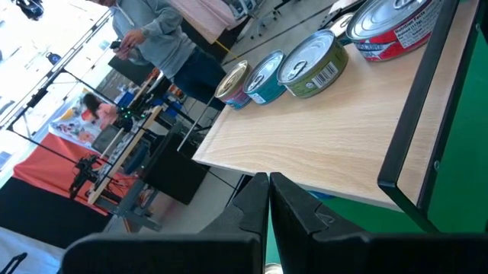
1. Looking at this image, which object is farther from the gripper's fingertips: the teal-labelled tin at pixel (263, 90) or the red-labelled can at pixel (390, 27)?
The teal-labelled tin
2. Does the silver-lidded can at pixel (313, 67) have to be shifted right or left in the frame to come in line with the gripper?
Left
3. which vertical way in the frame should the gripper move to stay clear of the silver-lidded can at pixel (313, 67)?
Down
